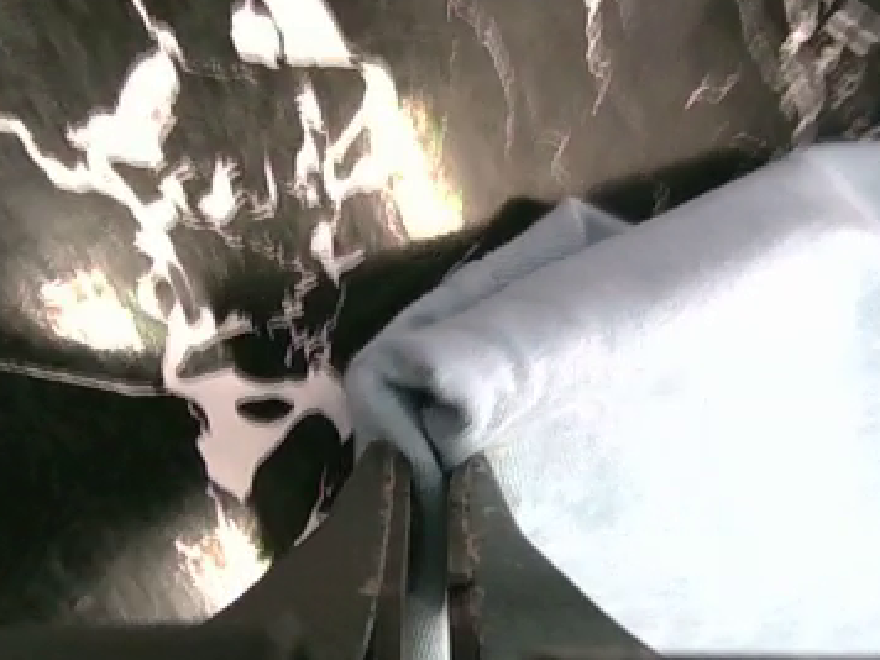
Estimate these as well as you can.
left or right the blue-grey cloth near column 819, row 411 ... Right.
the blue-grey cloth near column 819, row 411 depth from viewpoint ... 216 mm.
